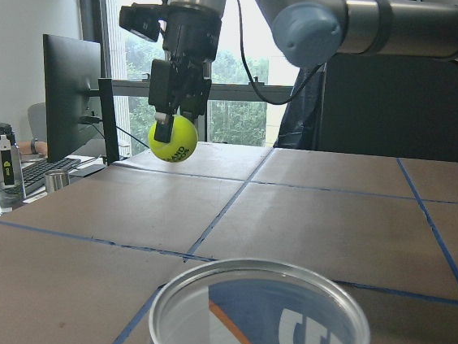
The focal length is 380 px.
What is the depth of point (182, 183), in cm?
94.9
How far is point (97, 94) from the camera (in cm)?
122.6
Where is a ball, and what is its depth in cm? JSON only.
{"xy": [168, 153], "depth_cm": 51.3}
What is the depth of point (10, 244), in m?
0.63
